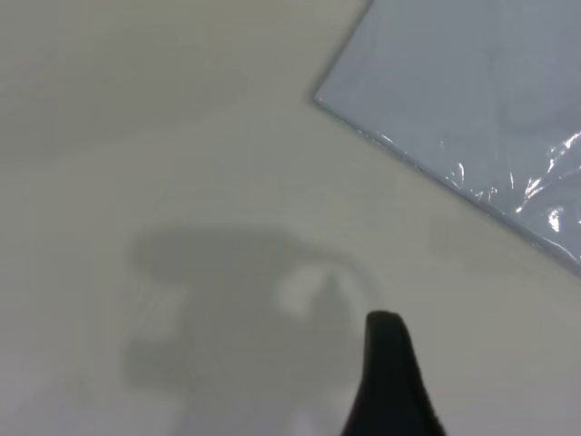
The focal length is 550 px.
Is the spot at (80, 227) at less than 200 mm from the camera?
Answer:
no
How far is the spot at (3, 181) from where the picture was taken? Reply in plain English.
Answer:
The camera is 339 mm from the spot at (3, 181).
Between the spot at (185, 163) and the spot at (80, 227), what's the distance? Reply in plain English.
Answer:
Straight line: 74 mm.
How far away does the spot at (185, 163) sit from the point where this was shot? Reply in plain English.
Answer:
It's 349 mm away.
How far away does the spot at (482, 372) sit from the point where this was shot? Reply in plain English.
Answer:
350 mm or so.
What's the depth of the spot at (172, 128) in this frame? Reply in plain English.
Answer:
Close to 351 mm.
